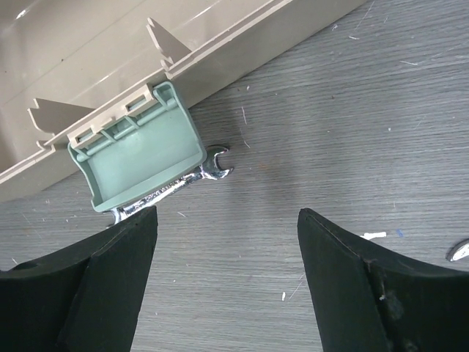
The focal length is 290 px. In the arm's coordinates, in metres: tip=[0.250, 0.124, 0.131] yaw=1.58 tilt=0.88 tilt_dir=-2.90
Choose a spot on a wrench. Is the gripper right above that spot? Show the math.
Wrench: at (209, 170)
Going straight down, the gripper lands at: (264, 195)
Gap right in the picture ≈ -0.052 m
Gap up in the picture ≈ 0.022 m
Picture right, in the arm's axes = (cos(yaw), sin(yaw)) = (cos(1.58), sin(1.58)) = (-0.009, 1.000)
Picture up, in the arm's axes = (-sin(yaw), cos(yaw)) = (-1.000, -0.009)
Move = gap right × picture right + gap up × picture up = -0.052 × (-0.009, 1.000) + 0.022 × (-1.000, -0.009) = (-0.022, -0.052) m
Target = tip + move = (0.250, 0.124) + (-0.022, -0.052) = (0.228, 0.072) m
Length of the move = √((-0.022)² + (-0.052)²) = 0.056 m
Lined up (within 0.02 m)? 0.056 ≥ 0.02, so no
